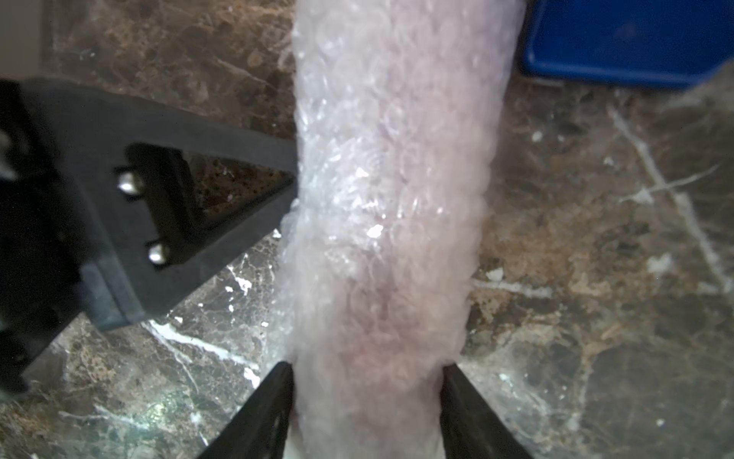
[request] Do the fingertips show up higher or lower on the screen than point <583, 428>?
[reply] In the image, the fingertips appear higher than point <583, 428>.
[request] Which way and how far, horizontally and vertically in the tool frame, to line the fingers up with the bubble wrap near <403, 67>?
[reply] Move the gripper 0.009 m right and 0.093 m up.
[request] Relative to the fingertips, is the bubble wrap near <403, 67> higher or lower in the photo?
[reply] In the photo, the bubble wrap near <403, 67> appears higher than the fingertips.
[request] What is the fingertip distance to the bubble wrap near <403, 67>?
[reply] I'd put it at 0.094 m.
